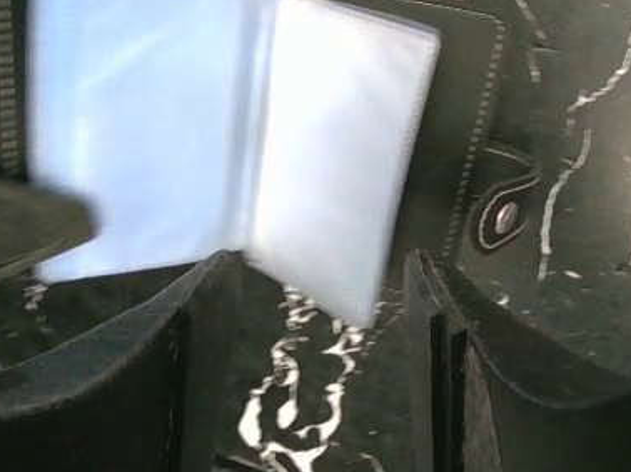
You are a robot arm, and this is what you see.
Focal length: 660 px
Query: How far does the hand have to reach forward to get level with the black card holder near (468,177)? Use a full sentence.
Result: Looking down the gripper's axis, the fingertips are behind the black card holder near (468,177) by 5.1 cm.
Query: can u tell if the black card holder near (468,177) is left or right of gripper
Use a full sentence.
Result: Compared with the jaws, the black card holder near (468,177) is off to the right.
